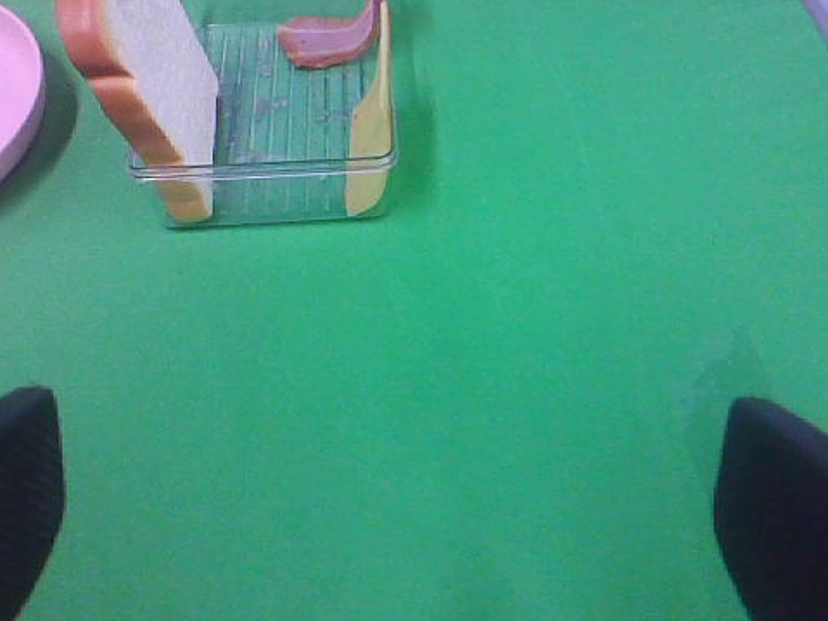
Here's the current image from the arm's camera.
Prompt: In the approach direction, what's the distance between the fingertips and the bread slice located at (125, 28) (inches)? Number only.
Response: 11.7

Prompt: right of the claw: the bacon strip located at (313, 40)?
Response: no

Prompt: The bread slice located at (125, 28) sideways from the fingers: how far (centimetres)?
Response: left 11.5

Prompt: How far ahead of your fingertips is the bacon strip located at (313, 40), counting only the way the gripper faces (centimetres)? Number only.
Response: 44.7

